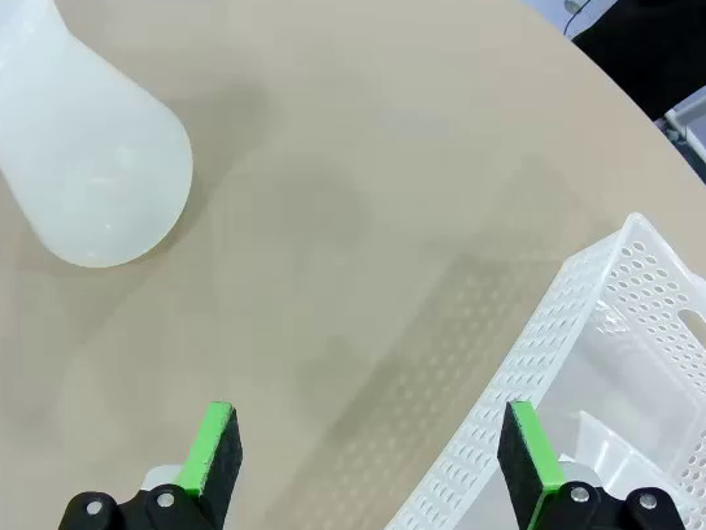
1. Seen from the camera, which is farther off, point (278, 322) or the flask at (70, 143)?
Point (278, 322)
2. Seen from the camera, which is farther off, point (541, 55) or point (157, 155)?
Point (541, 55)
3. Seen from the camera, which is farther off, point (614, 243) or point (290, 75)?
Point (290, 75)
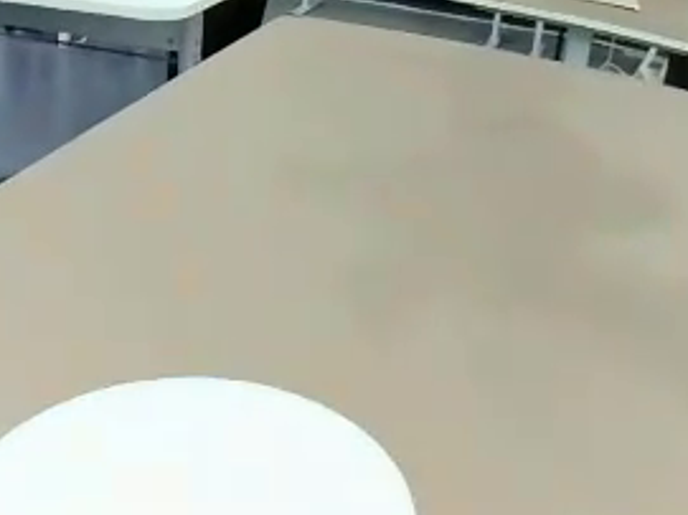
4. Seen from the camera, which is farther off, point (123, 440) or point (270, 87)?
Point (270, 87)
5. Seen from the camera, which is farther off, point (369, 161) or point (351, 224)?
Point (369, 161)
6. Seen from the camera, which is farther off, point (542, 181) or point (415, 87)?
Point (415, 87)
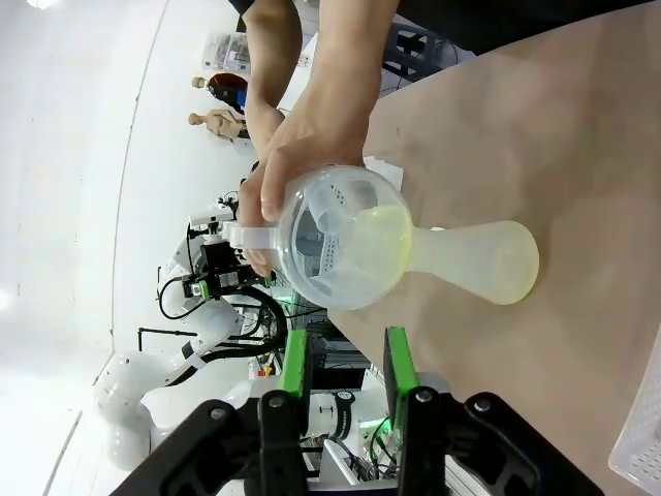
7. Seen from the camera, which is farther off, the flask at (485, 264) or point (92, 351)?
Point (92, 351)
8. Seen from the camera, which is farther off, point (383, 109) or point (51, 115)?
Point (51, 115)
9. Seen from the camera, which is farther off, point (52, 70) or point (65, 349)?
Point (65, 349)
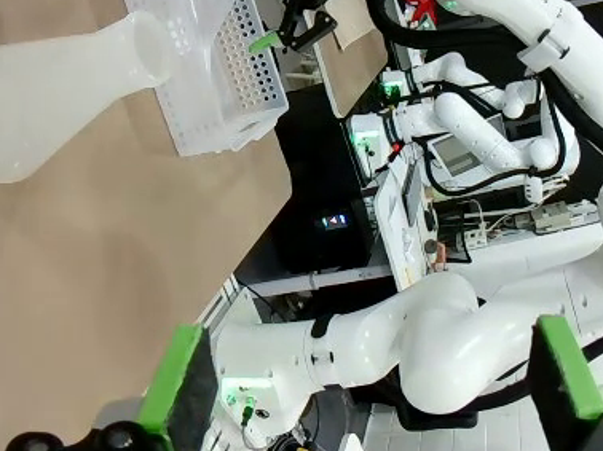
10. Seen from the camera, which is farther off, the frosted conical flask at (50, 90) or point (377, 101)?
Point (377, 101)
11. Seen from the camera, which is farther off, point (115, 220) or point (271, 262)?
Point (271, 262)
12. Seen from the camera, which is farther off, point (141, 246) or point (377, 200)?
Point (377, 200)
